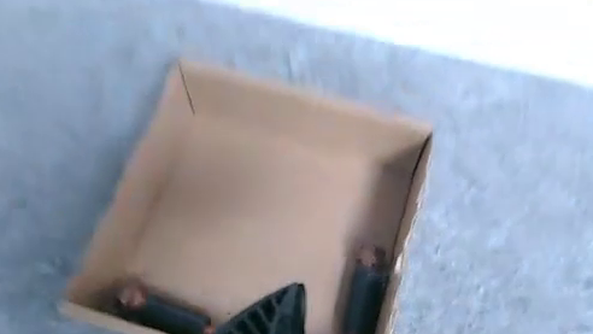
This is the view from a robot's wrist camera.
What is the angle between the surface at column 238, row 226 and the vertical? 89 deg
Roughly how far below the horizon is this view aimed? 64 deg
